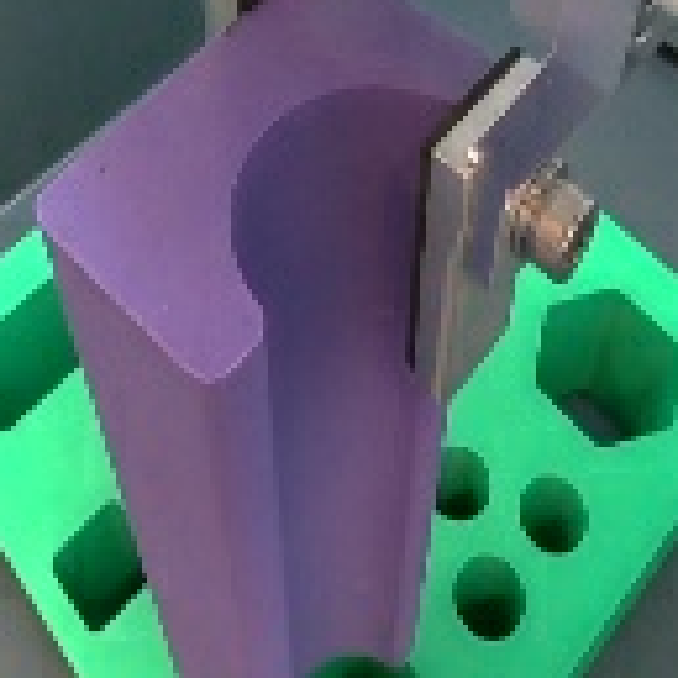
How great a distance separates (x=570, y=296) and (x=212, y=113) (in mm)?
213

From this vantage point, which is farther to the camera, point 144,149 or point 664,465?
point 664,465

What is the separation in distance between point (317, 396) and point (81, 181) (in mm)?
61

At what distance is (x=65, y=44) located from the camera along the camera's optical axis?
1.314 ft

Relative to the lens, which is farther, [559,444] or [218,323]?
[559,444]

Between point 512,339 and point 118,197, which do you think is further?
point 512,339

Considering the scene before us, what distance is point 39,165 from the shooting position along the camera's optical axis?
1.341ft

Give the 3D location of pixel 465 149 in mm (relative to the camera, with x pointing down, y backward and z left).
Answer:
(-18, -105, -16)

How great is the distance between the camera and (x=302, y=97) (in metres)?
0.120

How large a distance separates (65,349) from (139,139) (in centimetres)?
23.1

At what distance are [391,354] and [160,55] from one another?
1.056 feet

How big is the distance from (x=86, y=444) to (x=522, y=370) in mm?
153

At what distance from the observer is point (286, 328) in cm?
14.7

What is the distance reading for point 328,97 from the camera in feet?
0.395

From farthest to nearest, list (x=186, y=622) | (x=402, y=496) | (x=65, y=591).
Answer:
(x=65, y=591) > (x=402, y=496) > (x=186, y=622)

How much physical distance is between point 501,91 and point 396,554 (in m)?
0.106

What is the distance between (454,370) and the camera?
12.8 cm

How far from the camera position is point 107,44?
1.362 ft

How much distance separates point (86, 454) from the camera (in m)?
0.276

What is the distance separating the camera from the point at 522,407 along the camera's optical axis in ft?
0.934

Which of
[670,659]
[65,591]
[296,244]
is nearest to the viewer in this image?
[296,244]

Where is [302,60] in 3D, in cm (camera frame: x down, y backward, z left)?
(-3.1, -12.4, 0.5)

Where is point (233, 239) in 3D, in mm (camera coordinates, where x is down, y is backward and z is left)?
(-10, -112, 14)
